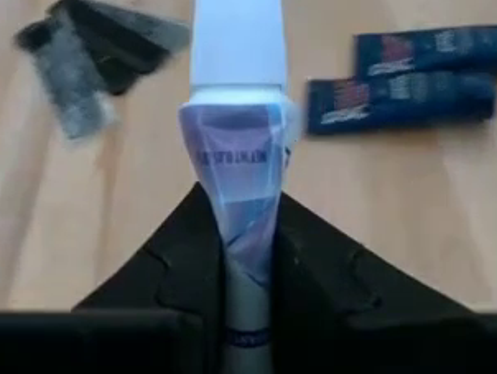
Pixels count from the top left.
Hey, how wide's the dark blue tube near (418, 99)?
2.9 cm.
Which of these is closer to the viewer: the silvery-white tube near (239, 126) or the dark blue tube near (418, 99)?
The silvery-white tube.
